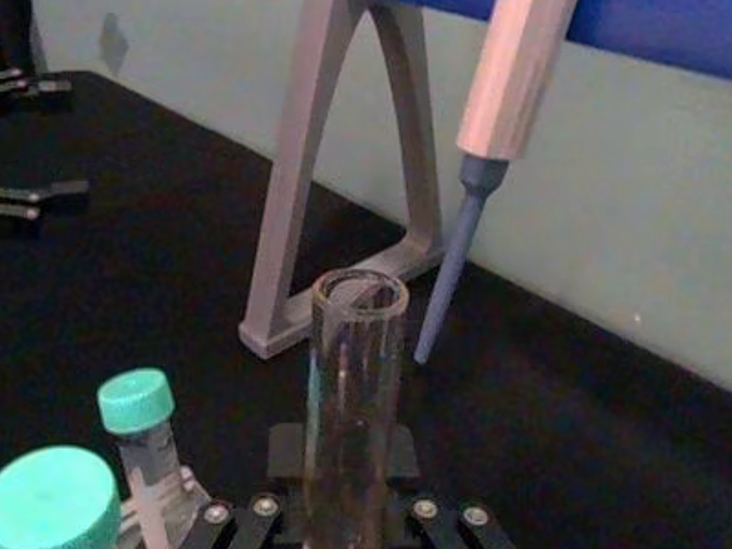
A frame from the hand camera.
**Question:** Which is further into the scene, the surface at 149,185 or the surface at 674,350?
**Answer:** The surface at 149,185 sits farther back.

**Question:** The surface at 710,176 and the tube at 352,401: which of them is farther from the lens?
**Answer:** Farther: the surface at 710,176

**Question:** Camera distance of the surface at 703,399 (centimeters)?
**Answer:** 41.3cm.

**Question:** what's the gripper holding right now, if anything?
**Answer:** a clear, open tube

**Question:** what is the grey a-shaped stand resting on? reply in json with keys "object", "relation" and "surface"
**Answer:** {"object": "grey a-shaped stand", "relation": "on", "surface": "black tabletop"}

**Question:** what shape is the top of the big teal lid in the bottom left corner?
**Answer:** round, like a disc

